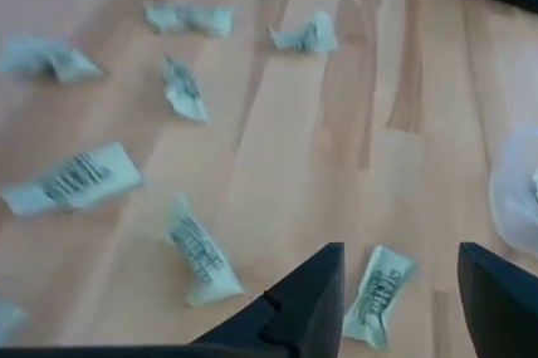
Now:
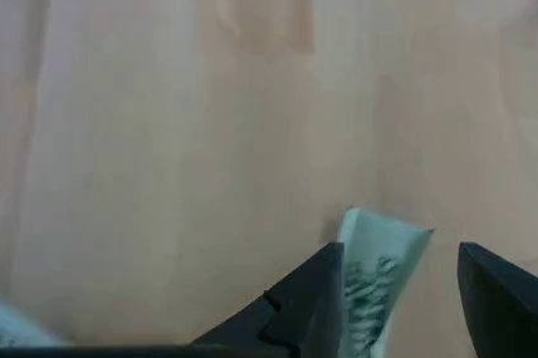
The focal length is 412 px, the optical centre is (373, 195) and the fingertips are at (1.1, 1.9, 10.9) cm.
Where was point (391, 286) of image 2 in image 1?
[394, 286]
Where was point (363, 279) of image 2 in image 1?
[382, 278]
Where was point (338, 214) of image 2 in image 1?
[371, 248]
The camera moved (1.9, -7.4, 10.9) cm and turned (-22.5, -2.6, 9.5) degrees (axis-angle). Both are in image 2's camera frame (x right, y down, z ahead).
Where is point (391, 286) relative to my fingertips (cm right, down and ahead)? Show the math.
In image 1: (394, 286)
Lens distortion: small
With the camera's turn undone = (394, 286) rotated by (22.5, 2.6, -9.5) degrees = (414, 116)
Parallax in y = 116 - 286 = -170 px
Pixels from centre = 116 - 195 = -79 px
Depth = (focal length * move down - pixels from centre * move ahead) / parallax = (412 * (-7.4) - (-79) * 10.9) / (-170) = (-3048.8 - (-861.1)) / (-170) = -2187.7 / (-170) = 12.9 cm
Right of the camera = (x - centre x) * depth / focal length = (391 - 373) * 12.9 / 412 = 0.6 cm
Down from the camera = (y - centre y) * depth / focal length = (286 - 195) * 12.9 / 412 = 2.8 cm
From the fingertips = (right, down, depth) - fingertips = (0.6, 2.8, 12.9) - (1.1, 1.9, 10.9) = (-0.5, 0.9, 2.0) cm
Between the fingers? no
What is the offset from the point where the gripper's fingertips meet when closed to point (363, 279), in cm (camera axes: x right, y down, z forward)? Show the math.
In image 1: (382, 278)
Lens distortion: small
With the camera's turn undone = (382, 278) rotated by (22.5, 2.6, -9.5) degrees = (401, 111)
Parallax in y = 111 - 279 = -168 px
Pixels from centre = 111 - 195 = -84 px
Depth = (focal length * move down - pixels from centre * move ahead) / parallax = (412 * (-7.4) - (-84) * 10.9) / (-168) = (-3048.8 - (-915.6)) / (-168) = -2133.2 / (-168) = 12.7 cm
Right of the camera = (x - centre x) * depth / focal length = (363 - 373) * 12.7 / 412 = -0.3 cm
Down from the camera = (y - centre y) * depth / focal length = (279 - 195) * 12.7 / 412 = 2.6 cm
From the fingertips = (right, down, depth) - fingertips = (-0.3, 2.6, 12.7) - (1.1, 1.9, 10.9) = (-1.4, 0.7, 1.8) cm
Between the fingers? maybe
